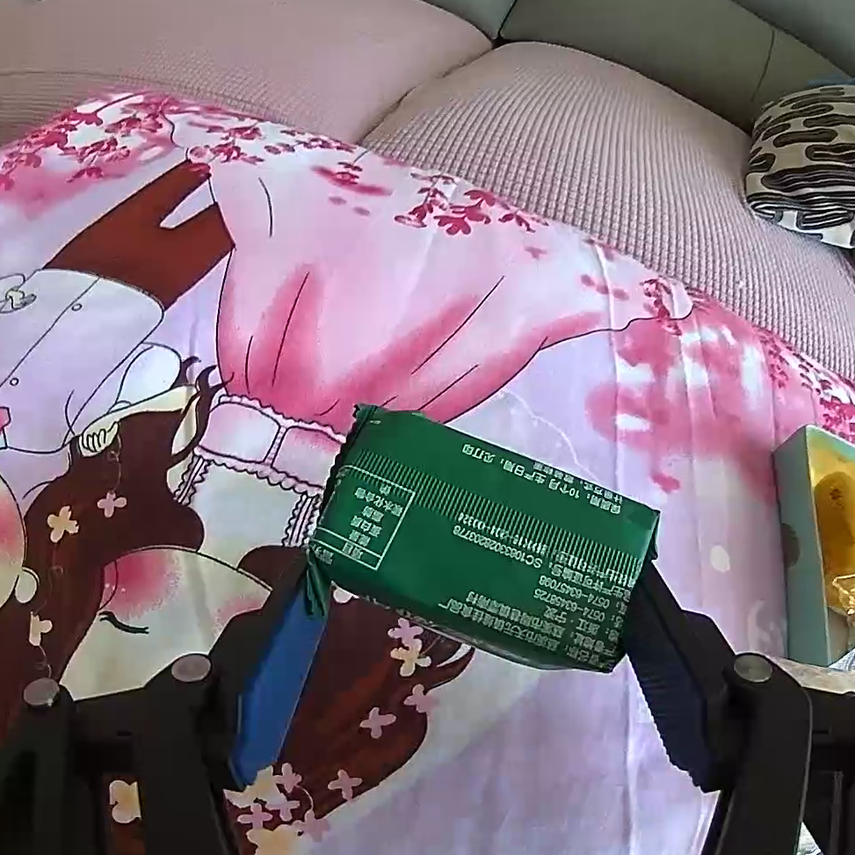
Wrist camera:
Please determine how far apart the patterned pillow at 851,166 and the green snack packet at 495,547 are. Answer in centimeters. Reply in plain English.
The green snack packet at 495,547 lies at a distance from the patterned pillow at 851,166 of about 55 centimetres.

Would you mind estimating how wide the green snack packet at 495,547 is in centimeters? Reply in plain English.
Side to side, the width of the green snack packet at 495,547 is about 4 centimetres.

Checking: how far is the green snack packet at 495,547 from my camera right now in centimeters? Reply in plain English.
The green snack packet at 495,547 sits 10 centimetres from the camera.

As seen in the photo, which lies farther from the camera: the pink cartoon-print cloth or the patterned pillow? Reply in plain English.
Between the pink cartoon-print cloth and the patterned pillow, the more distant from the lens is the patterned pillow.

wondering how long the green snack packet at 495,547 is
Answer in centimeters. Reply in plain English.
The maximum extent of the green snack packet at 495,547 is roughly 6 centimetres.

